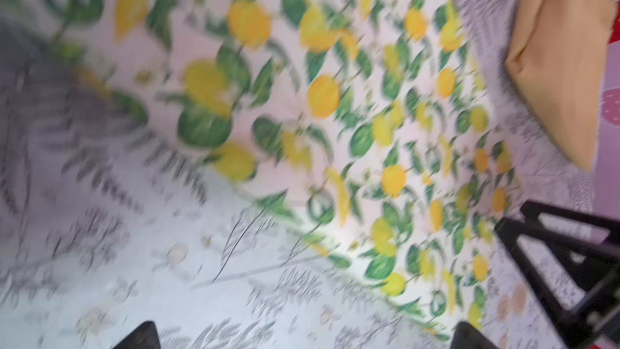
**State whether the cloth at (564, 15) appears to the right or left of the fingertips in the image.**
right

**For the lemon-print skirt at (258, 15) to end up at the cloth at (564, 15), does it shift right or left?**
right

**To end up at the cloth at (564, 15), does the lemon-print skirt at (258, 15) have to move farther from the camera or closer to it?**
farther

